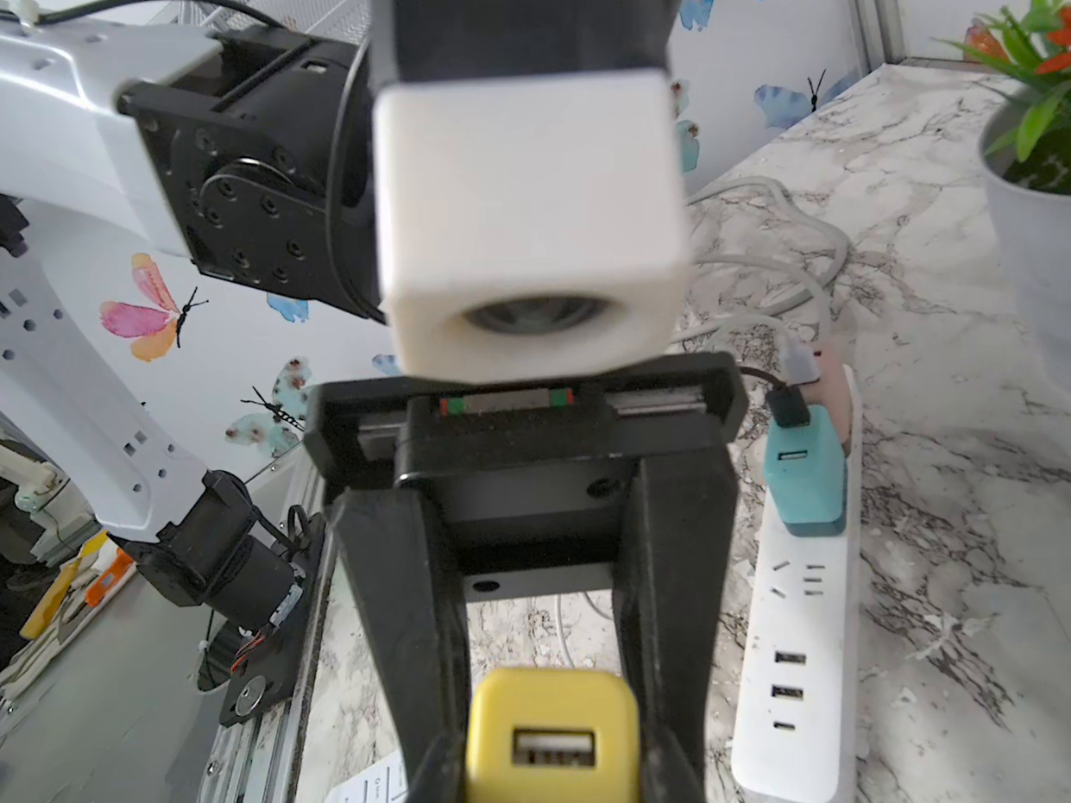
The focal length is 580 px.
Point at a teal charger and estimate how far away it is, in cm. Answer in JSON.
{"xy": [804, 473], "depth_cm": 25.4}
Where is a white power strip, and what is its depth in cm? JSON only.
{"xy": [793, 720], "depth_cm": 23.2}
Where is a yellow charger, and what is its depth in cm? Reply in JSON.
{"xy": [551, 778], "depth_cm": 7.9}
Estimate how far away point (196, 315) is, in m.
0.698
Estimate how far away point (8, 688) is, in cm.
74.8
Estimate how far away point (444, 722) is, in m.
0.096
